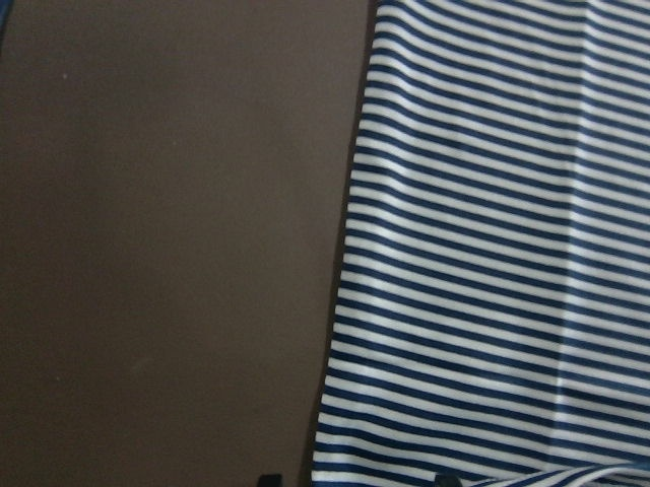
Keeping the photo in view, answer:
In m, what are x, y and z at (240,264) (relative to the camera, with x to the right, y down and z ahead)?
(-0.031, 0.007, 0.171)

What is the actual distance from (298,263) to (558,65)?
5.17 inches

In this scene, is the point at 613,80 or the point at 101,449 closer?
the point at 101,449

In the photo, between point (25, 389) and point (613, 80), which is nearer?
point (25, 389)

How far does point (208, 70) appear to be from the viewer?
6.90 inches

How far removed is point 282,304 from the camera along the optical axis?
0.171m

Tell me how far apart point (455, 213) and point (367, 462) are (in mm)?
96

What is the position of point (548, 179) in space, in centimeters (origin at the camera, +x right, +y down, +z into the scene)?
(8.7, -2.6, 18.5)

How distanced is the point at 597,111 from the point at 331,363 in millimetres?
146

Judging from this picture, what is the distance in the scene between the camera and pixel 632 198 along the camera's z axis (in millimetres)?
188

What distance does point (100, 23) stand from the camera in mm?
173

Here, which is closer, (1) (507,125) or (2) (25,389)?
(2) (25,389)

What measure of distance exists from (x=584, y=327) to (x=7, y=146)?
0.222m

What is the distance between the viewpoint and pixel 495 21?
0.188m

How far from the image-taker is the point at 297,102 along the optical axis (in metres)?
0.177

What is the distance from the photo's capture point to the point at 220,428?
16.6cm

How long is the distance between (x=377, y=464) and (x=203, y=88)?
5.90 inches

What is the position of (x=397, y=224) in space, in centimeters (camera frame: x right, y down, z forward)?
(2.7, -0.8, 17.6)

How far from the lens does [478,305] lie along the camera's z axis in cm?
17.7

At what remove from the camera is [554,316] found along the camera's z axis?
179 mm

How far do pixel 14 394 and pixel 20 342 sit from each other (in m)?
0.018
